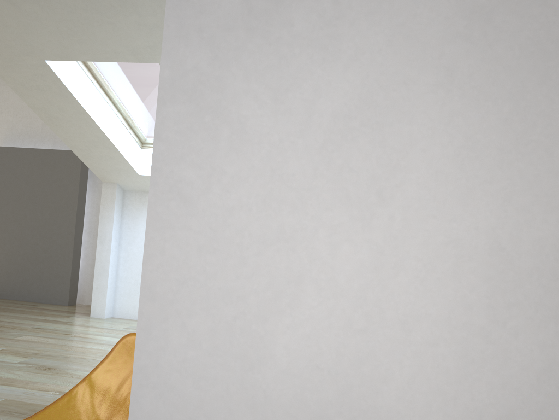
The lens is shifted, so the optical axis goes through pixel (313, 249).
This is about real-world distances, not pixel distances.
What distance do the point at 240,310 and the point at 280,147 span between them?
0.31ft

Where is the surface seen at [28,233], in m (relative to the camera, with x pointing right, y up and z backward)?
(-4.17, 0.25, -7.09)

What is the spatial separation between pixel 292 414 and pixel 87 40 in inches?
173

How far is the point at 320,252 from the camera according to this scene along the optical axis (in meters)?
0.27

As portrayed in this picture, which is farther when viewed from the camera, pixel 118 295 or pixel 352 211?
pixel 118 295

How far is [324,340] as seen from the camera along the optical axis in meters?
0.26

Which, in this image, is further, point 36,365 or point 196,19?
point 36,365

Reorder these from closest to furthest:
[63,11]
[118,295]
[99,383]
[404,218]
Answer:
[404,218]
[99,383]
[63,11]
[118,295]

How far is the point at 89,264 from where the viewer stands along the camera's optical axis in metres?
7.27

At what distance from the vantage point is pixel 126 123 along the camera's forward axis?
18.0 ft

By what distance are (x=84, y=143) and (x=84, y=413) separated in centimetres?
467

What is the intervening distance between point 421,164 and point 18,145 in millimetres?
8736

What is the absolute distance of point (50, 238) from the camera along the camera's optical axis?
703 cm

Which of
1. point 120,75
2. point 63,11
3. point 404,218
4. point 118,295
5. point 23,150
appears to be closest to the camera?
point 404,218

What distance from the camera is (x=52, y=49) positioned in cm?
403

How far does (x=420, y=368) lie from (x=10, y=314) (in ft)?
22.2

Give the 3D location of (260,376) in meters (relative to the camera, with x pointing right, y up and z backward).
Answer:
(-0.03, -0.07, -0.27)

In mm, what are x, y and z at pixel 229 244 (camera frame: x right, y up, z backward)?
(-47, 3, -274)

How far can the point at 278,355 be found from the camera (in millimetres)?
268

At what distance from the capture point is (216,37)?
0.91 ft

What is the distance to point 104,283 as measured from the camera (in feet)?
20.1

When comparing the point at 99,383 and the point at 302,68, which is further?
the point at 99,383

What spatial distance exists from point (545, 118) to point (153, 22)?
396 centimetres
